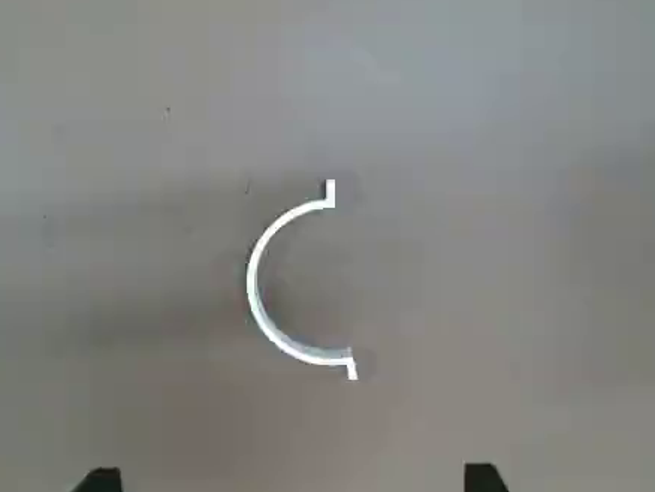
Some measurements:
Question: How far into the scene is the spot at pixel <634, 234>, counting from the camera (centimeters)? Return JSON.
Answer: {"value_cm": 52.5}

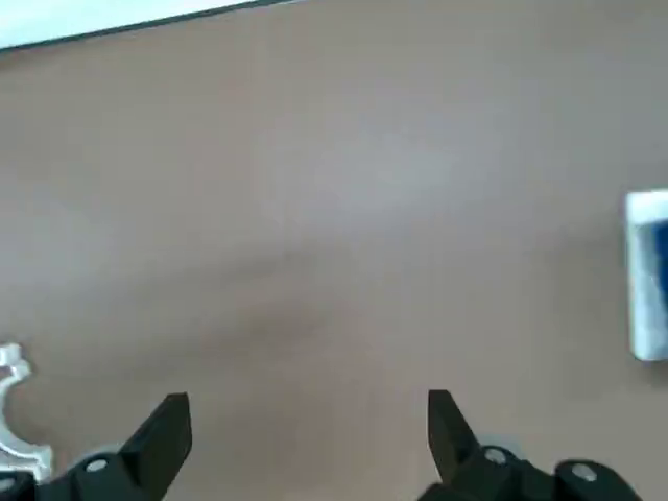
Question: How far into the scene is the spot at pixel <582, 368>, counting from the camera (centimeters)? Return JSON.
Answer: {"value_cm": 58.2}

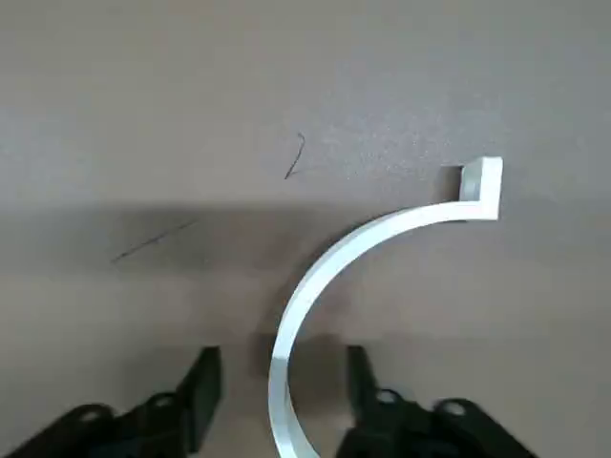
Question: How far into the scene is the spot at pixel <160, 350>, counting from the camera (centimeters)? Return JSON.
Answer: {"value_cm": 17.4}

